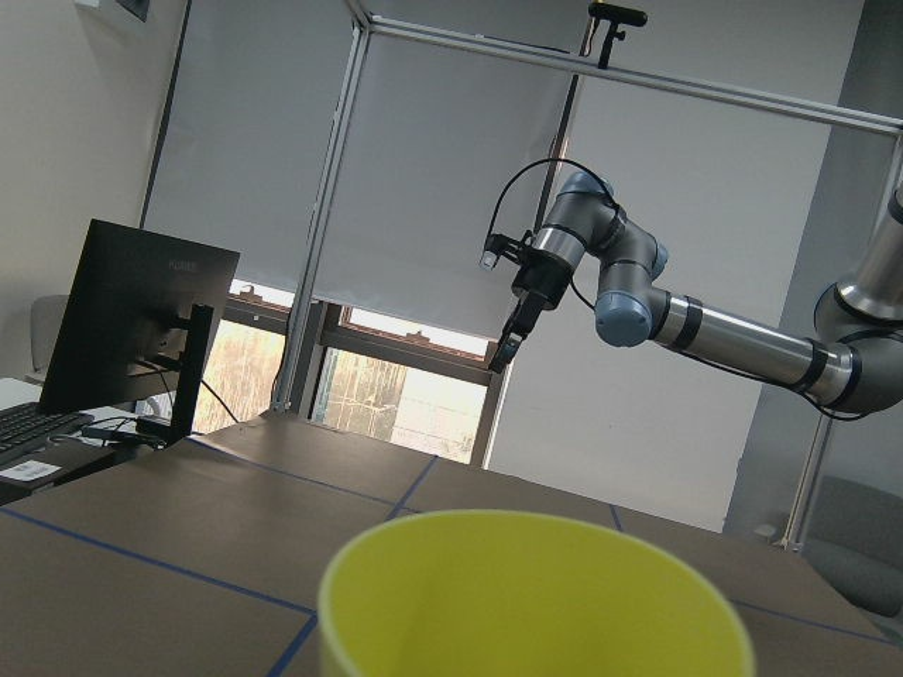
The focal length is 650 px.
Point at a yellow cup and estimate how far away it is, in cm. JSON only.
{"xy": [462, 593], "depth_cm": 14.9}
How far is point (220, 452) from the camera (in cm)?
111.8
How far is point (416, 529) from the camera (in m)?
0.145
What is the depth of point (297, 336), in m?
1.442
